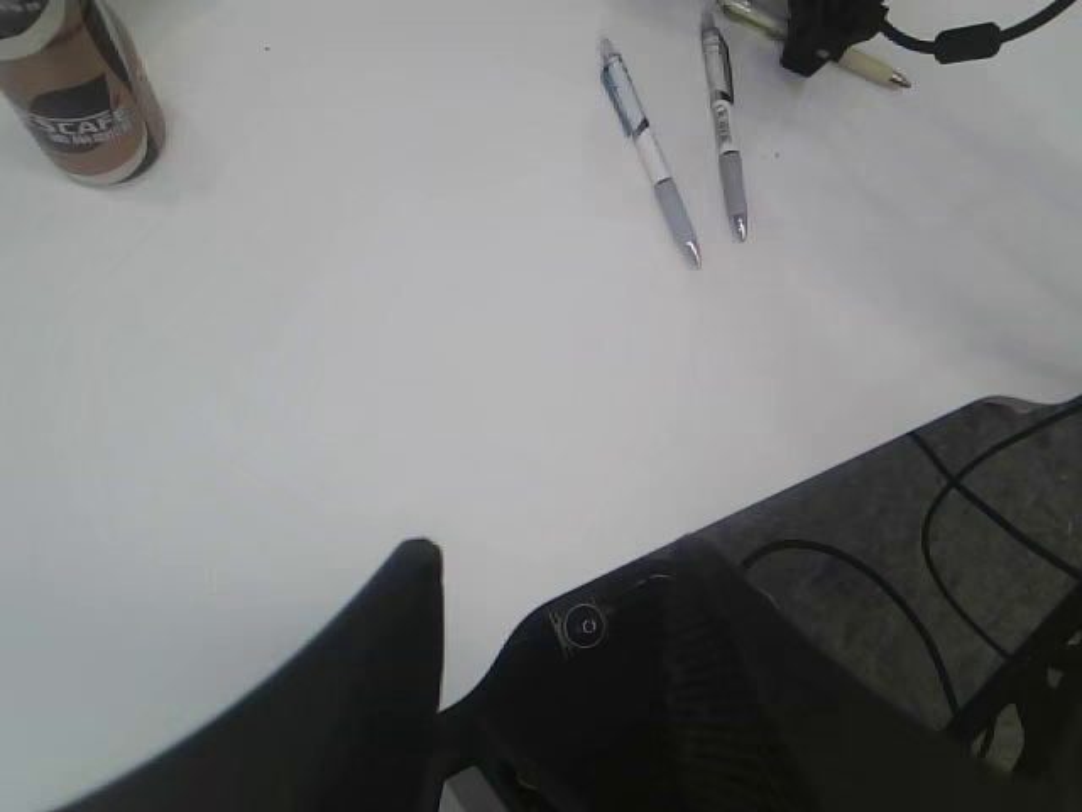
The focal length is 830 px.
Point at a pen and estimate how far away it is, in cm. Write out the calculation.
Location: (614, 75)
Edge pixels: (600, 44), (699, 267)
Apparent size = sqrt((699 - 600)^2 + (267 - 44)^2) = 244 px
True size: about 14.7 cm
Distance = focal length * true size / apparent size = 830 * 14.7 / 244 = 50.0 cm
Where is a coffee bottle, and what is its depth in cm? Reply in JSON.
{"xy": [73, 80], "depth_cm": 33.6}
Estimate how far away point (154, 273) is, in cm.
40.9
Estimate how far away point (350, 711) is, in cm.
7.6
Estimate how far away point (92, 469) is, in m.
0.383
